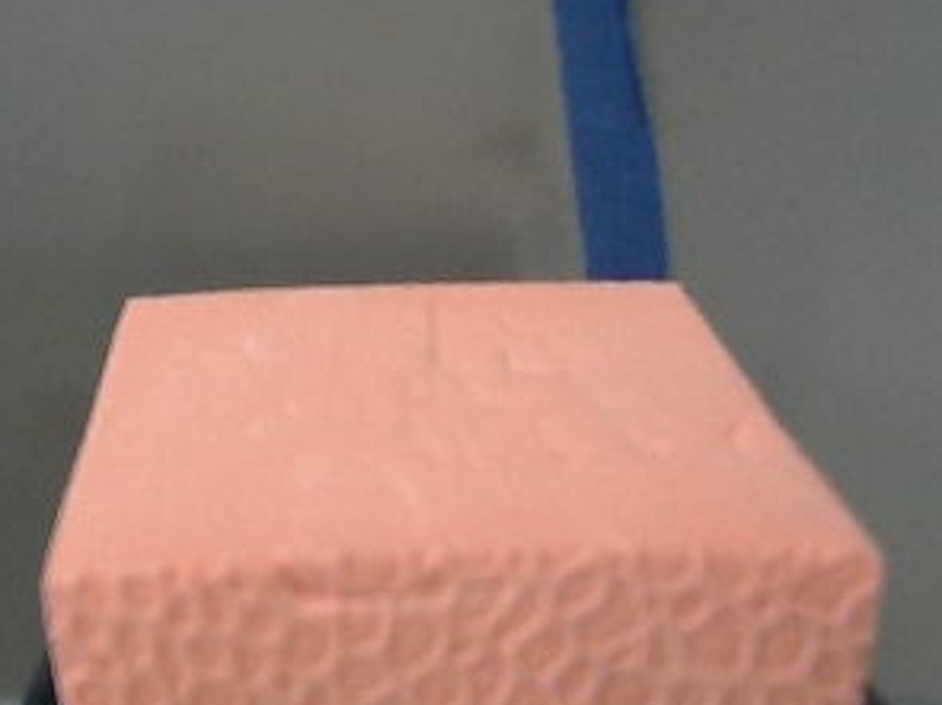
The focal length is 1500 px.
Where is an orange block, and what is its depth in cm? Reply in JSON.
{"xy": [461, 610], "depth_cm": 10.5}
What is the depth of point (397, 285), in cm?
16.3
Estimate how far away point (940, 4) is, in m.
0.15
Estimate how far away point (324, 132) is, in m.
0.16
